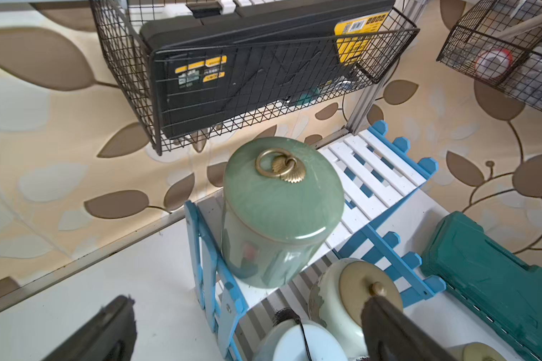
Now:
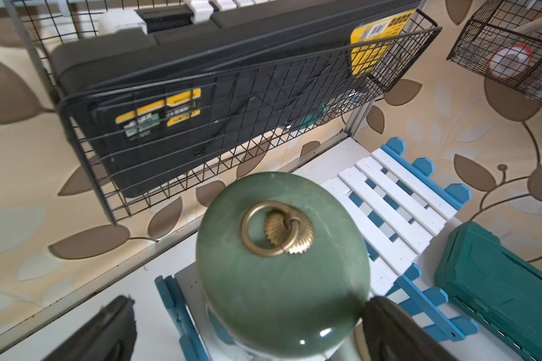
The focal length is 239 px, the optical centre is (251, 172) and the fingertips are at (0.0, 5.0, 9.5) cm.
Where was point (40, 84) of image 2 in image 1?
[99, 60]
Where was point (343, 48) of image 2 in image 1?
[329, 38]
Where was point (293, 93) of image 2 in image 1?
[291, 70]
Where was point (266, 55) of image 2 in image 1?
[271, 37]
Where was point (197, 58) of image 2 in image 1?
[227, 34]
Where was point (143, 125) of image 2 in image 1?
[189, 78]
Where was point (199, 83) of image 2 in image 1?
[226, 51]
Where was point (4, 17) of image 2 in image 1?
[84, 8]
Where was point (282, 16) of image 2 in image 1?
[284, 11]
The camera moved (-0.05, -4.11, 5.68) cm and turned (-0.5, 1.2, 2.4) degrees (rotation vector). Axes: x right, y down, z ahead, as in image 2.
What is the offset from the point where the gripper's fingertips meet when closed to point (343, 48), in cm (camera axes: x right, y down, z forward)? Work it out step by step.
In image 1: (329, 38)
Lens distortion: small
Without the rotation = (329, 38) rotated by (0.5, -1.2, -2.4) degrees = (318, 33)
Disparity in x = 318 - 343 = -25 px
Pixels from centre = 318 - 251 = 67 px
Depth = (focal length * move right - pixels from centre * move ahead) / disparity = (239 * (-0.05) - 67 * 5.68) / (-25) = (-11.95 - 380.56) / (-25) = -392.51 / (-25) = 15.7 cm
Right of the camera: about 6.1 cm
Down from the camera: about -7.6 cm
From the fingertips = (right, down, depth) - fingertips = (6.1, -7.6, 15.7) - (0.0, 5.0, 9.5) = (6.1, -12.6, 6.2) cm
Would closing now pinch that exact spot? no
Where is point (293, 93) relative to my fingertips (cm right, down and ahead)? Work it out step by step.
In image 1: (291, 70)
Lens distortion: small, but non-square pixels can throw off triangulation
Depth by eye: about 16.7 cm
Right of the camera: about 3.0 cm
Down from the camera: about -5.2 cm
From the fingertips = (right, down, depth) - fingertips = (3.0, -5.2, 16.7) - (0.0, 5.0, 9.5) = (3.0, -10.2, 7.2) cm
Would closing now pinch that exact spot? no
